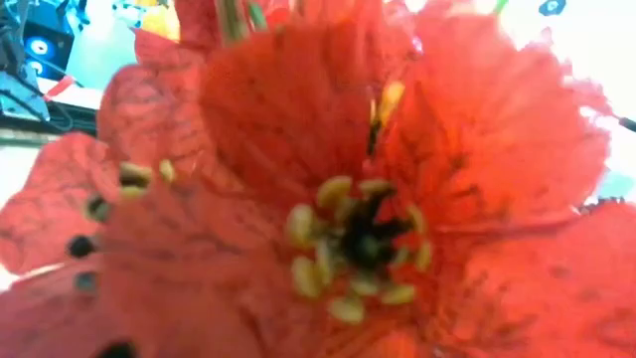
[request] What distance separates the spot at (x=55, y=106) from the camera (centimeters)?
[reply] 49.4
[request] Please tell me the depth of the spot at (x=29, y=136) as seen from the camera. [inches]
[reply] 17.5
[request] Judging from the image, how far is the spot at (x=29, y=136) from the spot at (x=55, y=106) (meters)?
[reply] 0.071
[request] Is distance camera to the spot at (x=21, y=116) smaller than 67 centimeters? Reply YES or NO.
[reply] YES
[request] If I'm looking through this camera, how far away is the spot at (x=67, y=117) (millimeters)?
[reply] 492
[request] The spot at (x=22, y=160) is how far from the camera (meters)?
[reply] 0.411
